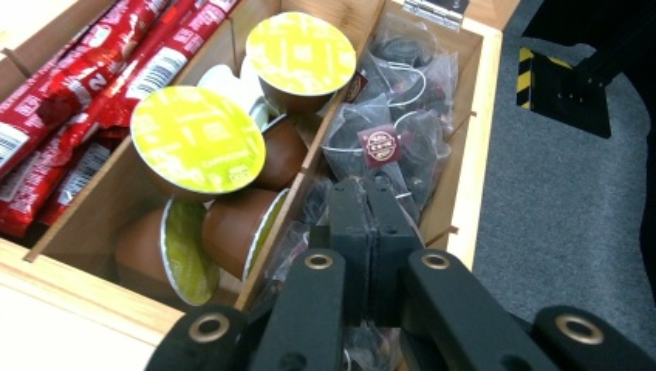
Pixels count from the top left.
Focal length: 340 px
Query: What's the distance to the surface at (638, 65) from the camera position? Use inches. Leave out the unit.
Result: 52.7
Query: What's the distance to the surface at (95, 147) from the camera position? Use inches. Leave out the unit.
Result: 6.6
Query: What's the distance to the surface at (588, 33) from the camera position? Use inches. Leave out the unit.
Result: 48.9
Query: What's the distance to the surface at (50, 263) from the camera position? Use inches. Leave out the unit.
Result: 4.3
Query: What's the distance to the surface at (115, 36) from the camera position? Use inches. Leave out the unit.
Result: 6.1
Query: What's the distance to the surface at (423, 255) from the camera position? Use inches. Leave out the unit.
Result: 2.9
